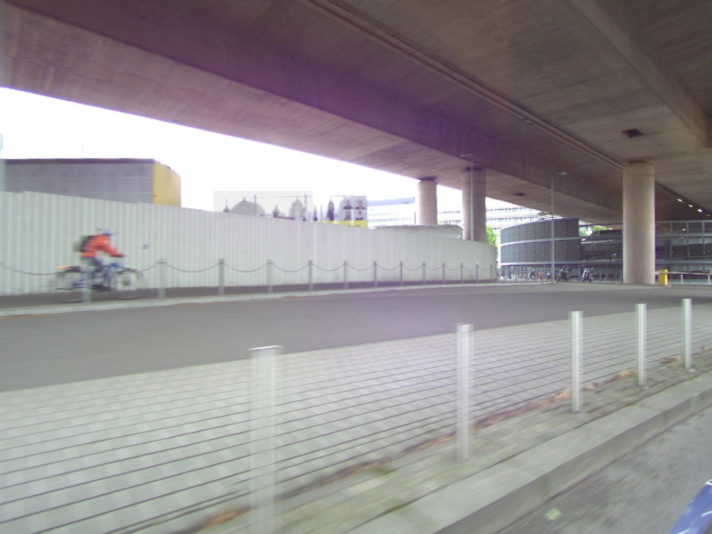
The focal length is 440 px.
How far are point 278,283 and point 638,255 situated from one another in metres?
27.8

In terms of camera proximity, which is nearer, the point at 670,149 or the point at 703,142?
the point at 703,142

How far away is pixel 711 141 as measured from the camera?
28875 mm

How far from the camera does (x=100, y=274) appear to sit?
10.2 m

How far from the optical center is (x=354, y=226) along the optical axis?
20.5m

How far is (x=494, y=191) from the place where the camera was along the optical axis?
46166 mm

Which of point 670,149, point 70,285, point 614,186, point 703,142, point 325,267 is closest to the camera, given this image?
point 70,285

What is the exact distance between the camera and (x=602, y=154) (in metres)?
41.5

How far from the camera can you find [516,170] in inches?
1529

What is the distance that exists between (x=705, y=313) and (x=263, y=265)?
13.9m

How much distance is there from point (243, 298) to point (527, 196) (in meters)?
43.9

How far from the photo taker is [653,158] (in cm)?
3297

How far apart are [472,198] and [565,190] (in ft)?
69.0

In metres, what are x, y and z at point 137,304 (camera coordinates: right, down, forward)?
(-4.68, 0.77, 9.62)

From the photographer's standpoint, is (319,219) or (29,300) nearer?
(29,300)

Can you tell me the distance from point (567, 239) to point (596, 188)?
747 centimetres

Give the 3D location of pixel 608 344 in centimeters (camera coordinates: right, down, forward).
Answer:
(434, 128, 757)

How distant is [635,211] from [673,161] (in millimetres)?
5829

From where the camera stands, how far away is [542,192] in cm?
4682

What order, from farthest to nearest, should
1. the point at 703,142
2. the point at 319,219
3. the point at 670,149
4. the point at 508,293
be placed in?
the point at 670,149
the point at 703,142
the point at 319,219
the point at 508,293

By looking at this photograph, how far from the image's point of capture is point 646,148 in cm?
3060

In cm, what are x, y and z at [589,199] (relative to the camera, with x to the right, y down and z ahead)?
(2689, -744, 5058)
